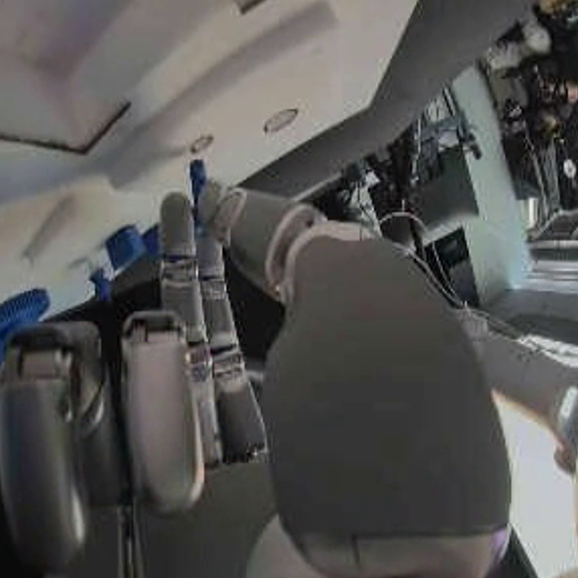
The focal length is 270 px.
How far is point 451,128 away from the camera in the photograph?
126.0cm

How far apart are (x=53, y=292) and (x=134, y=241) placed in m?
0.115

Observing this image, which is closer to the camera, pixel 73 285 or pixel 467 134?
pixel 73 285

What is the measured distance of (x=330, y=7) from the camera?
0.268ft

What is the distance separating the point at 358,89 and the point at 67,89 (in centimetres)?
19.4

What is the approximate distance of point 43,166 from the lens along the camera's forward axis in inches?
2.60

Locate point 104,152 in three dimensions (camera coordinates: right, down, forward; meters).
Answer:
(-0.071, -0.043, 0.085)

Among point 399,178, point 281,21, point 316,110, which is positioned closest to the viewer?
point 281,21

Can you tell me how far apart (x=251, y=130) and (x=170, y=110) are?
0.063 metres

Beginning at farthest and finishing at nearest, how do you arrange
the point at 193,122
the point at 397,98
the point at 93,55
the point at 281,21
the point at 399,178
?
the point at 399,178, the point at 397,98, the point at 193,122, the point at 281,21, the point at 93,55

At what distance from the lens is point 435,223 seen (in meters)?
1.383

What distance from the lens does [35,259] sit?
0.112 m

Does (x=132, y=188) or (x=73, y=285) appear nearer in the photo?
(x=132, y=188)

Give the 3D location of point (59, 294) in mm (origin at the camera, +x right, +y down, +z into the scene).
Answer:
(-216, 2, 201)

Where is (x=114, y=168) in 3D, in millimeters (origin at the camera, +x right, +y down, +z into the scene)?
(-75, -43, 99)

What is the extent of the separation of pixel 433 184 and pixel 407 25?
4.866 feet

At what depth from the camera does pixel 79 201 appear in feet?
0.332

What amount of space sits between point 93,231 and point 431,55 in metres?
0.269

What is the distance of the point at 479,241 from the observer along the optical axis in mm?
2639

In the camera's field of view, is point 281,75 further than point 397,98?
No

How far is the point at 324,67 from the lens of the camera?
0.402ft

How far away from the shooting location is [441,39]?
0.504 ft
